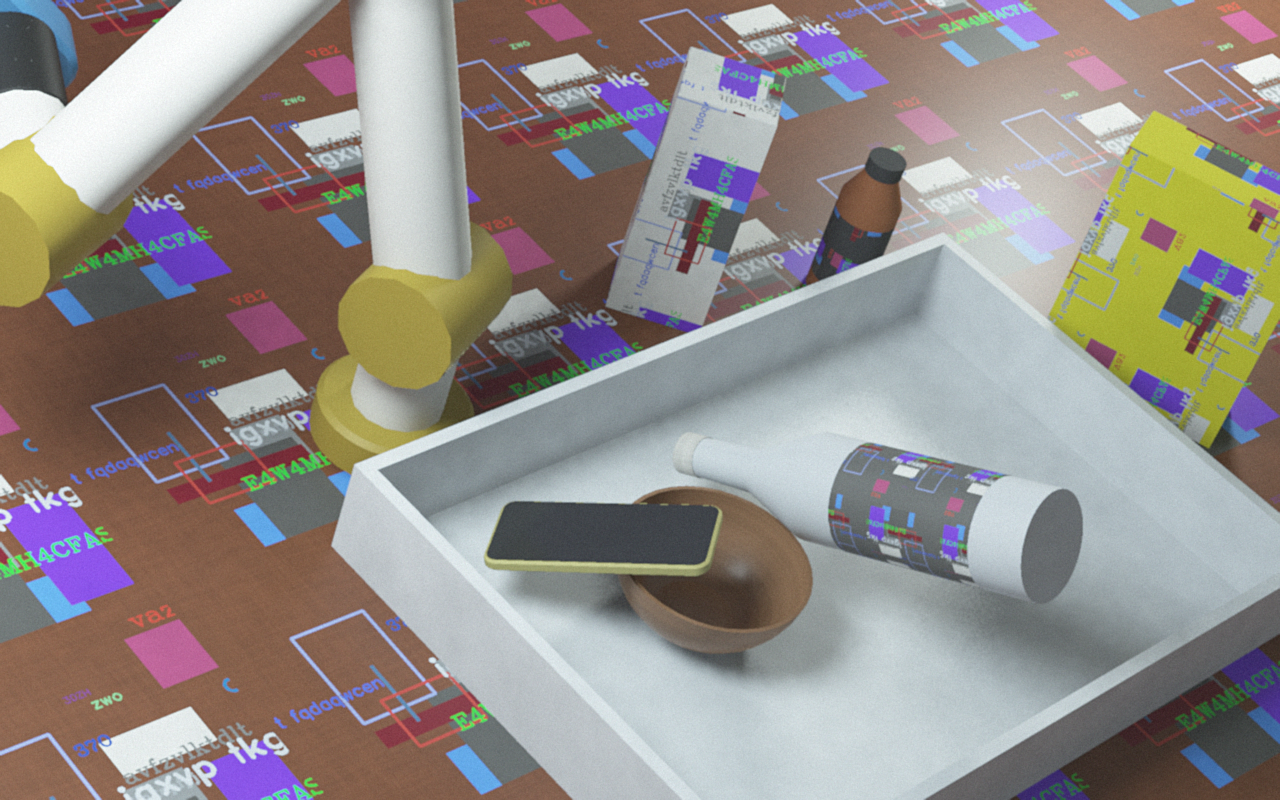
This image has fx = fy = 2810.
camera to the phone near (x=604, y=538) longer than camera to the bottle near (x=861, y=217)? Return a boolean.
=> false
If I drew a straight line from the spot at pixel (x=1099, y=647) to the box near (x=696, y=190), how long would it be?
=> 0.4 m
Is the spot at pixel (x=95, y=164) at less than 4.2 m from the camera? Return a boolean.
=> true
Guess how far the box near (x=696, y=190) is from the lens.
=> 2.1 m
